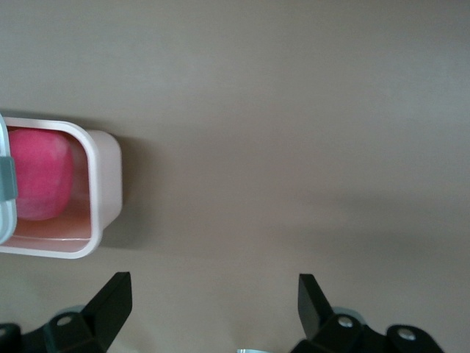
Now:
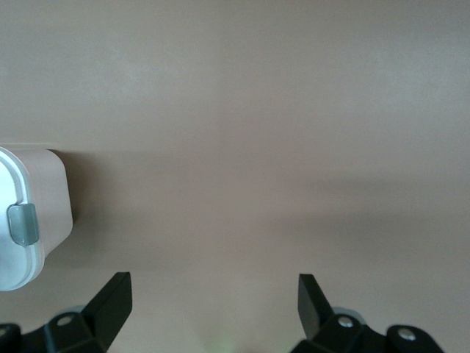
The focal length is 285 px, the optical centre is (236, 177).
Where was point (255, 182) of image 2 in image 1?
[303, 179]
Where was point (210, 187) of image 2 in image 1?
[258, 181]
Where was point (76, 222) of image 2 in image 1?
[125, 204]
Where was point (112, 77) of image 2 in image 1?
[174, 67]
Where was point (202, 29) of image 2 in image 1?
[266, 26]
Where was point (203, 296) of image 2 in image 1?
[239, 287]
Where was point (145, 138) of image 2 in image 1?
[199, 128]
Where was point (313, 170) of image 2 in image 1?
[362, 172]
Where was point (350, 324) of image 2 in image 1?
on the gripper
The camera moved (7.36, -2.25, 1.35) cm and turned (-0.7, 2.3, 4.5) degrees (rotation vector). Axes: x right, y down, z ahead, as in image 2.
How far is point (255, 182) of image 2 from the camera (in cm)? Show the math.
Match in image 1: (303, 179)
Lens distortion: small
Without the rotation = (303, 179) rotated by (0.7, -2.3, -4.5) degrees = (291, 171)
Shift in x = 291 - 255 = 36 px
Pixels from centre = 291 - 236 = 55 px
Depth = (focal length × move right - pixels from centre × move ahead) / shift = (285 × 7.36 - 55 × 1.35) / 36 = (2097.6 - 74.25) / 36 = 2023.35 / 36 = 56.2 cm
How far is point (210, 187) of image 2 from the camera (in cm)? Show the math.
Match in image 1: (258, 181)
Lens distortion: small
Without the rotation = (258, 181) rotated by (0.7, -2.3, -4.5) degrees = (247, 176)
Shift in x = 247 - 210 = 37 px
Pixels from centre = 247 - 236 = 11 px
Depth = (focal length × move right - pixels from centre × move ahead) / shift = (285 × 7.36 - 11 × 1.35) / 37 = (2097.6 - 14.85) / 37 = 2082.75 / 37 = 56.3 cm
